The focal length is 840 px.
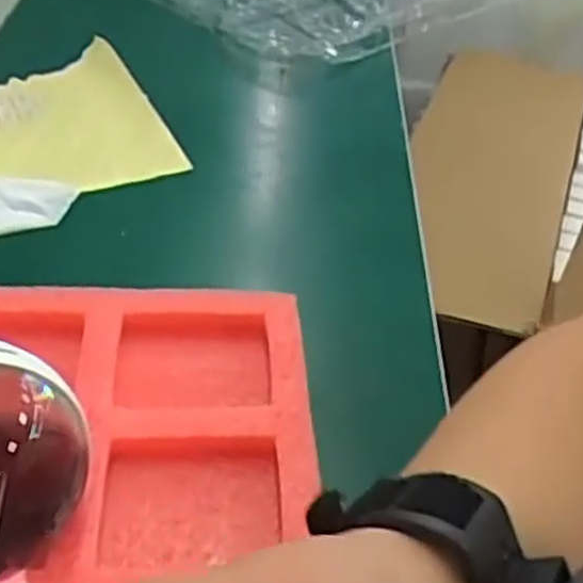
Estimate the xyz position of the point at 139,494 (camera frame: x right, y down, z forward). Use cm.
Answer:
(-5.7, 7.6, 31.7)

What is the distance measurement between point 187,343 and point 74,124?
0.703ft

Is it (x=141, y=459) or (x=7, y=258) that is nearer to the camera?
(x=141, y=459)

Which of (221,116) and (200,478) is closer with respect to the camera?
(200,478)

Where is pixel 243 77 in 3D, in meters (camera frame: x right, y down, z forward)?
(-0.036, -0.160, 0.626)

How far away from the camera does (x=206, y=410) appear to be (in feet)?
1.086

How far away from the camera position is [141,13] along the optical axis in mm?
677

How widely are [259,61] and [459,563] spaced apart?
1.595 ft

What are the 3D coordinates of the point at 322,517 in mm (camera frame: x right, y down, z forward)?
(9, 63, 238)

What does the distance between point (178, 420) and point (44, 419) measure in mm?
66

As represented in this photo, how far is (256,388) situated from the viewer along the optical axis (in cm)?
35.3

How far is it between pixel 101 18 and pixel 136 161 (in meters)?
0.245

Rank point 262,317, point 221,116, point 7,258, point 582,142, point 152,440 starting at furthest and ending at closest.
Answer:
1. point 582,142
2. point 221,116
3. point 7,258
4. point 262,317
5. point 152,440

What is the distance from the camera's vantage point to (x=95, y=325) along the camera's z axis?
365mm

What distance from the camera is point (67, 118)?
52.8 cm

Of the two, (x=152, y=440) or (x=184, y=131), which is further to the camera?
(x=184, y=131)

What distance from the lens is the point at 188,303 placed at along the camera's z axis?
377mm

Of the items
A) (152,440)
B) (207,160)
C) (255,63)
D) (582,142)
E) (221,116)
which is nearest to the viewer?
(152,440)

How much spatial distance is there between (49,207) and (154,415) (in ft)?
0.609

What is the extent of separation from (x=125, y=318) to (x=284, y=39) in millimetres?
338

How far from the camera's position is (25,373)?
26.8 centimetres

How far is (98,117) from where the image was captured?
521mm

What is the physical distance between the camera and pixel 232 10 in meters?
0.662
